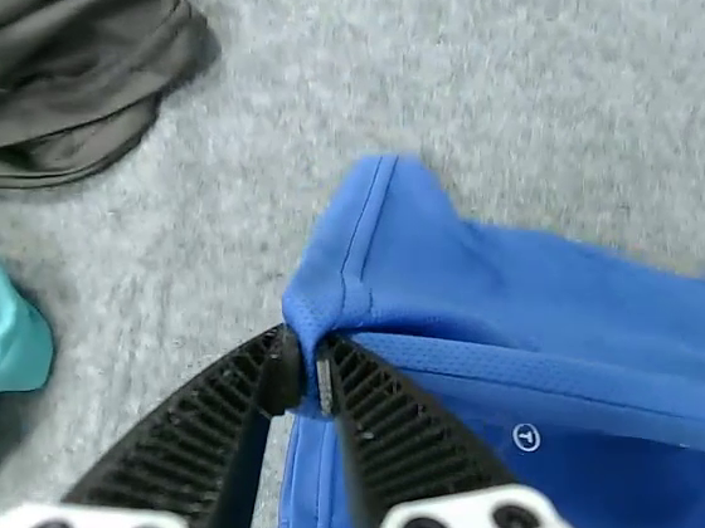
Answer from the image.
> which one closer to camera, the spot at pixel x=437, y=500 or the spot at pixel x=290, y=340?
spot at pixel x=437, y=500
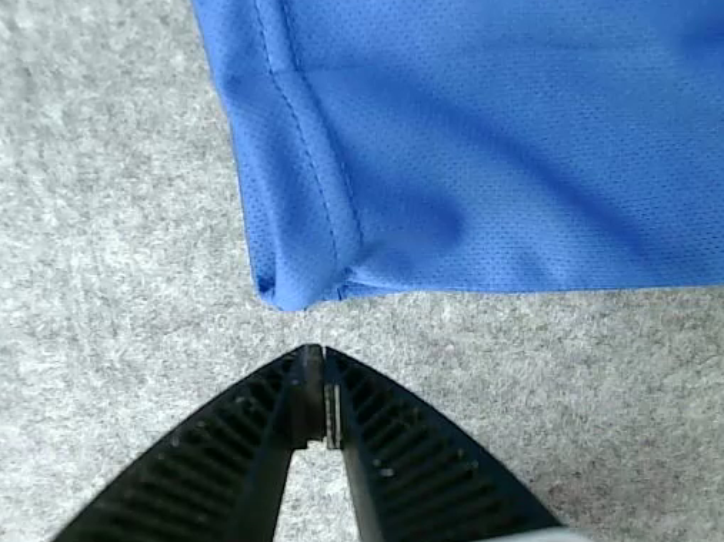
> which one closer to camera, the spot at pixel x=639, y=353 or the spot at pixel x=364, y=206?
spot at pixel x=364, y=206
